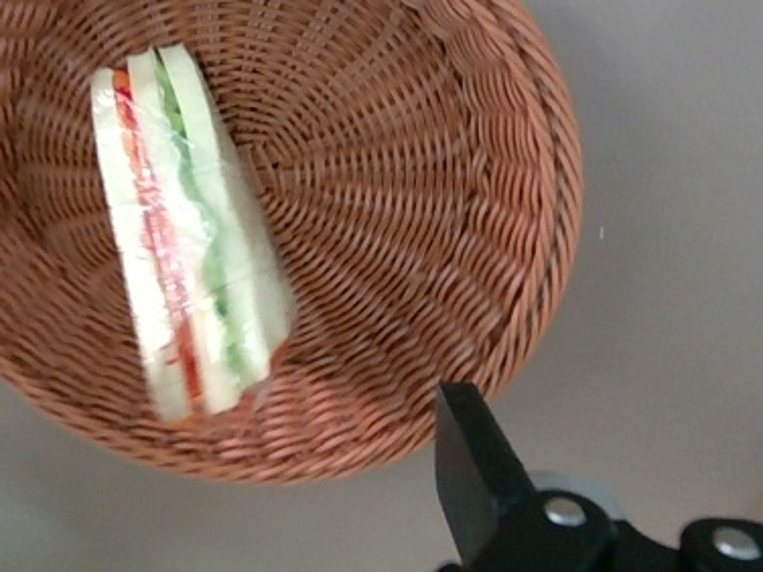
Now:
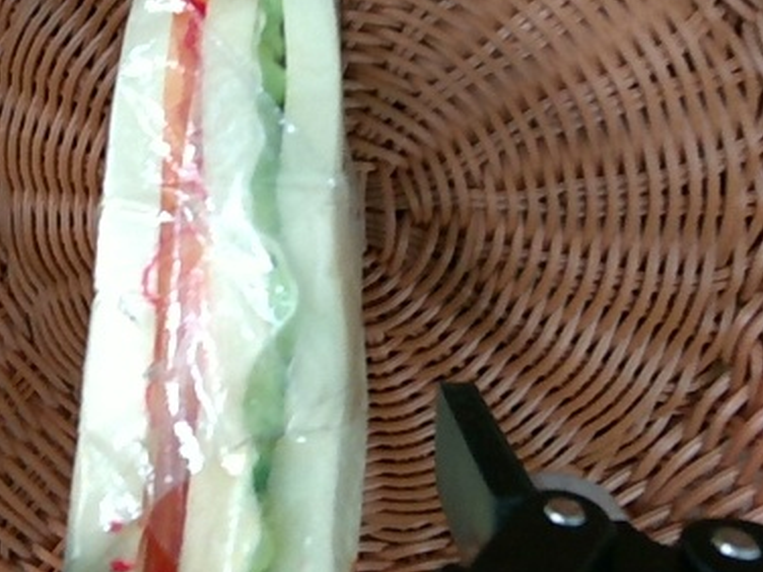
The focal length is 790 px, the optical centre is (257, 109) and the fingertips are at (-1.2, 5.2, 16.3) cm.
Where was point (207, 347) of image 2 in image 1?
[180, 261]
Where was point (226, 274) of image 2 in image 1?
[180, 226]
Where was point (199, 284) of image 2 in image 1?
[169, 234]
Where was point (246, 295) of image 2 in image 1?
[191, 231]
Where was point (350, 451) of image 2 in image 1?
[260, 286]
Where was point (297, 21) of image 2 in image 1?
[180, 86]
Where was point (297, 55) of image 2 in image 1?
[184, 105]
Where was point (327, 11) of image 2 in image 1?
[195, 77]
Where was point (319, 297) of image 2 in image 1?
[225, 221]
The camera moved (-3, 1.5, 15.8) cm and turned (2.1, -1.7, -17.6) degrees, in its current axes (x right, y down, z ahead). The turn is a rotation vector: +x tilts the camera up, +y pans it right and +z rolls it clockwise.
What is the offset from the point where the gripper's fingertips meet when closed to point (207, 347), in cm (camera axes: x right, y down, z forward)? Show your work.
Same point in image 1: (180, 261)
Lens distortion: small
Without the rotation = (180, 261) rotated by (-2.1, 1.7, 17.6) degrees = (156, 263)
Shift in y = 263 - 347 = -84 px
Pixels from centre = 263 - 109 = 154 px
Depth = (focal length * move down - pixels from centre * move ahead) / shift = (790 * 1.5 - 154 * 15.8) / (-84) = (1185 - 2433.2) / (-84) = -1248.2 / (-84) = 14.9 cm
Right of the camera = (x - centre x) * depth / focal length = (207 - 257) * 14.9 / 790 = -0.9 cm
Down from the camera = (y - centre y) * depth / focal length = (347 - 109) * 14.9 / 790 = 4.5 cm
Offset = (right, down, depth) - fingertips = (-0.9, 4.5, 14.9) - (-1.2, 5.2, 16.3) = (0.3, -0.7, -1.4) cm
Between the fingers? yes
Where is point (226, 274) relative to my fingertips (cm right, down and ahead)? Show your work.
Same point in image 1: (180, 226)
Lens distortion: small
Without the rotation = (180, 226) rotated by (-2.1, 1.7, 17.6) degrees = (167, 230)
Shift in x = 167 - 226 = -59 px
Pixels from centre = 167 - 257 = -90 px
Depth = (focal length * move right - pixels from centre * move ahead) / shift = (790 * (-3) - (-90) * 15.8) / (-59) = (-2370 - (-1422)) / (-59) = -948 / (-59) = 16.1 cm
Right of the camera = (x - centre x) * depth / focal length = (226 - 257) * 16.1 / 790 = -0.6 cm
Down from the camera = (y - centre y) * depth / focal length = (274 - 109) * 16.1 / 790 = 3.4 cm
Offset = (right, down, depth) - fingertips = (-0.6, 3.4, 16.1) - (-1.2, 5.2, 16.3) = (0.6, -1.8, -0.2) cm
Between the fingers? no
